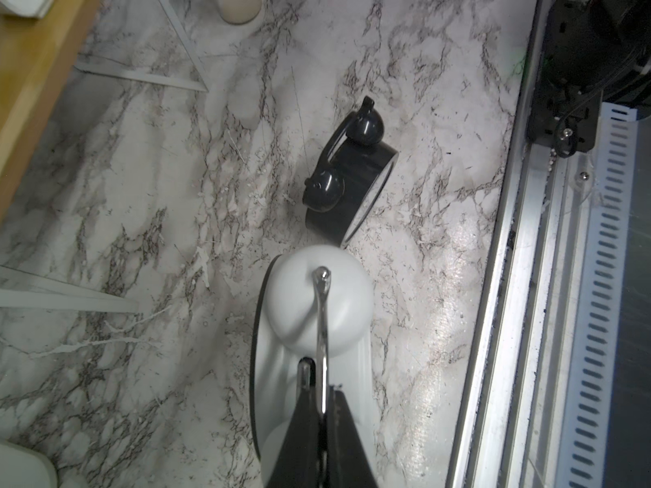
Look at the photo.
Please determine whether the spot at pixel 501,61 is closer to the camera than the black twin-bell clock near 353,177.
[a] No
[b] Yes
a
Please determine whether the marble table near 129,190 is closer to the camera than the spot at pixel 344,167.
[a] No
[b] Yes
a
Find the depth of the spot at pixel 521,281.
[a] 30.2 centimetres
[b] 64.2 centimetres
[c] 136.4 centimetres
a
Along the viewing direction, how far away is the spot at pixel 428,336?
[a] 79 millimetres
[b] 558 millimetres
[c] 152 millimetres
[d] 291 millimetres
d
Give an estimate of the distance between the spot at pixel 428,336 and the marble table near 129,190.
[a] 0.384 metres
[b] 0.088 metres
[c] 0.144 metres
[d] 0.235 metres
a
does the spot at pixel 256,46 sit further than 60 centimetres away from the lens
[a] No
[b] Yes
a
